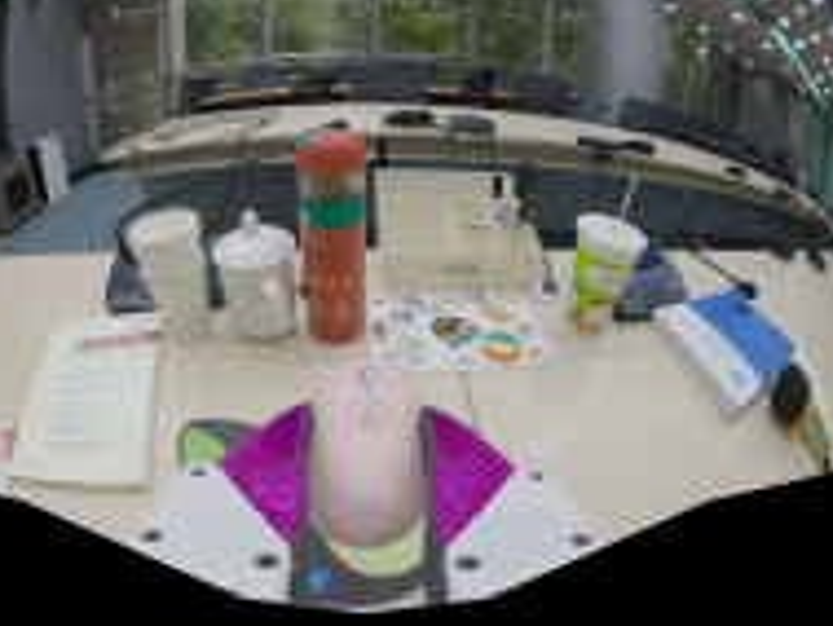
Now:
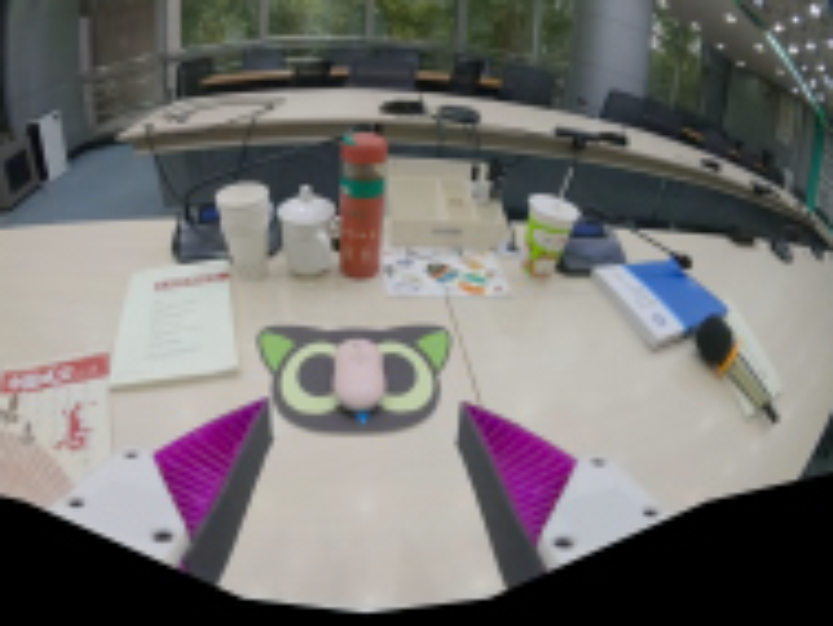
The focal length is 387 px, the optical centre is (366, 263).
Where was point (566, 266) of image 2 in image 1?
[622, 312]
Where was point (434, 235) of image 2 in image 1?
[443, 276]
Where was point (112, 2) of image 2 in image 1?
[117, 21]
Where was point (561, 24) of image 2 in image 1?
[570, 36]
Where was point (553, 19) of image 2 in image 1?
[561, 32]
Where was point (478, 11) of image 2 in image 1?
[486, 25]
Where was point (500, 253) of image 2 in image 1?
[533, 296]
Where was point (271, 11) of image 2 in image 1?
[277, 30]
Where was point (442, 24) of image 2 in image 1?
[452, 42]
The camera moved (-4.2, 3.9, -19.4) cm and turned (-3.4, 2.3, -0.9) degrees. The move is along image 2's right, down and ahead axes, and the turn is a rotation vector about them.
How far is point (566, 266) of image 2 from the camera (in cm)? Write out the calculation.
In image 1: (622, 312)
Lens distortion: too large to triangulate
Estimated depth ~ 64.6 cm
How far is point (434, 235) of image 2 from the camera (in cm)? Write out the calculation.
In image 1: (443, 276)
Lens distortion: small
Without the rotation = (443, 276) rotated by (3.4, -2.3, 0.9) degrees = (427, 254)
Parallax in y = 254 - 235 = 19 px
Pixels from centre = 254 - 263 = -9 px
Depth = (focal length * move down - pixels from centre * move ahead) / parallax = (387 * 3.9 - (-9) * (-19.4)) / 19 = (1509.3 - 174.6) / 19 = 1334.7 / 19 = 70.2 cm
